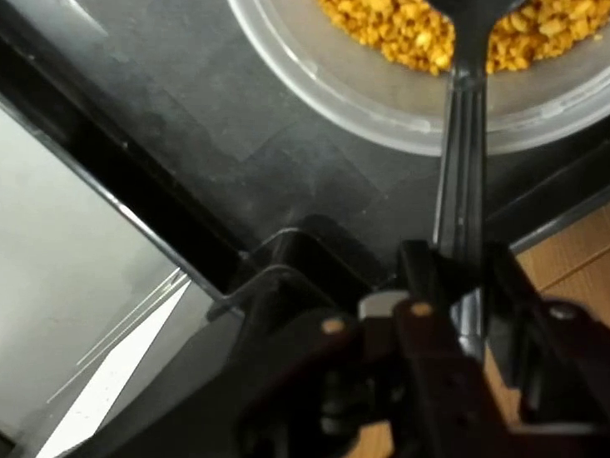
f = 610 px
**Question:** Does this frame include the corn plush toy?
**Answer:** No.

